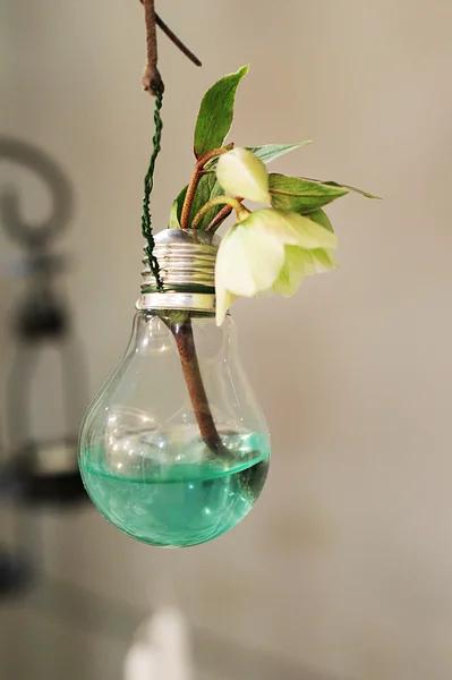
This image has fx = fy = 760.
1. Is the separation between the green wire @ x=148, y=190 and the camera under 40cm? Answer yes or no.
yes
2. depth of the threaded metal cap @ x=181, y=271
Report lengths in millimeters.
Depth: 244mm.
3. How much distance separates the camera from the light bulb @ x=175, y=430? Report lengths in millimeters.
Somewhere near 245mm.
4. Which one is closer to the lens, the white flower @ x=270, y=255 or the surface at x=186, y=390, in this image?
The white flower @ x=270, y=255 is in front.
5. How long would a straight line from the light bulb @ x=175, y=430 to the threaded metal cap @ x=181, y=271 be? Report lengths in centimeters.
It comes to 5cm.
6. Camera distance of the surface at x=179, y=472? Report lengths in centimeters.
Its depth is about 23cm.
